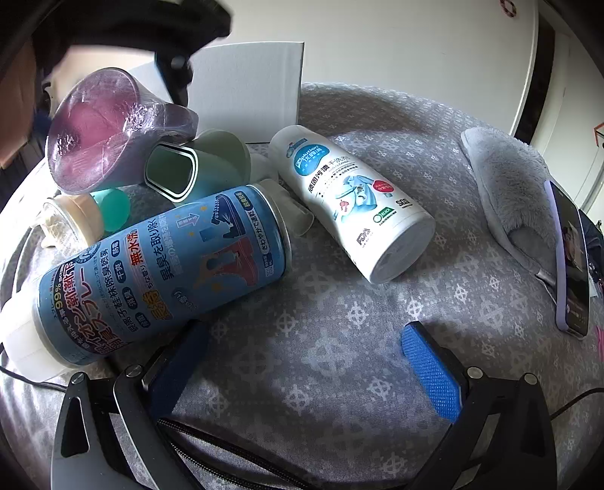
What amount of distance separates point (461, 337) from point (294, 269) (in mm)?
101

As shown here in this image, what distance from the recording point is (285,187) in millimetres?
161

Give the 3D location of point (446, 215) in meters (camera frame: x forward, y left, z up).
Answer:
(0.158, -0.115, 0.031)

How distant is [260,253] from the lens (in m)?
0.096

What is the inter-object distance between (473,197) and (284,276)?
0.664 ft

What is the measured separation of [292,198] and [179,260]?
0.271 ft

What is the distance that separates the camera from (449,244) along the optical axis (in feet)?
0.458

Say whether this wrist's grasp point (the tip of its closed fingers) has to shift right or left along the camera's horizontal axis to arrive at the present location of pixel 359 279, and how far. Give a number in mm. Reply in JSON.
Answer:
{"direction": "right", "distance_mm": 29}

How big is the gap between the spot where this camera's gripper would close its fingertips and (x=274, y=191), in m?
0.080

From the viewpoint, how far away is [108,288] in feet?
0.221

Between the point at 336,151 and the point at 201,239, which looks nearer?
the point at 201,239

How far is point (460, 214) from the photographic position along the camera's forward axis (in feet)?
0.529

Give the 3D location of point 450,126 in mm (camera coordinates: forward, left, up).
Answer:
(319, -275, 239)

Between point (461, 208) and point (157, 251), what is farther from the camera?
point (461, 208)

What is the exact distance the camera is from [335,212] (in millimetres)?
110

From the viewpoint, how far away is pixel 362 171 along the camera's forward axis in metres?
0.112

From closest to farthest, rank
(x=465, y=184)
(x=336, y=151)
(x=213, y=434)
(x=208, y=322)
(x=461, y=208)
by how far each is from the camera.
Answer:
1. (x=213, y=434)
2. (x=208, y=322)
3. (x=336, y=151)
4. (x=461, y=208)
5. (x=465, y=184)

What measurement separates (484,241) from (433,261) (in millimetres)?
66

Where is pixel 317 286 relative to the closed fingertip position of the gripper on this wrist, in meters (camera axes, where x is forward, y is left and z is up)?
(-0.011, -0.007, 0.020)

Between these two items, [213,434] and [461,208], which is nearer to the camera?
[213,434]

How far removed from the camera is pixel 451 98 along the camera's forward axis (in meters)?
0.884

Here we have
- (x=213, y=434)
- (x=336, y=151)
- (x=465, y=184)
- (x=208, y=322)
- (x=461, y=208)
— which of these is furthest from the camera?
(x=465, y=184)

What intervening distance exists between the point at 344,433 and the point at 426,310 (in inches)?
2.94

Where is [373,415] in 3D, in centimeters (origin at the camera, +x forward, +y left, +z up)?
(7.7, -3.0, -6.7)

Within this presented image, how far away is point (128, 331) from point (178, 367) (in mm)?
31

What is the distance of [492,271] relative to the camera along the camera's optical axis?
0.126m

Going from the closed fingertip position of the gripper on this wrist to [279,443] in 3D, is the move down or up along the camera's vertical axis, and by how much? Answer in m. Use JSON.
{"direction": "down", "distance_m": 0.038}
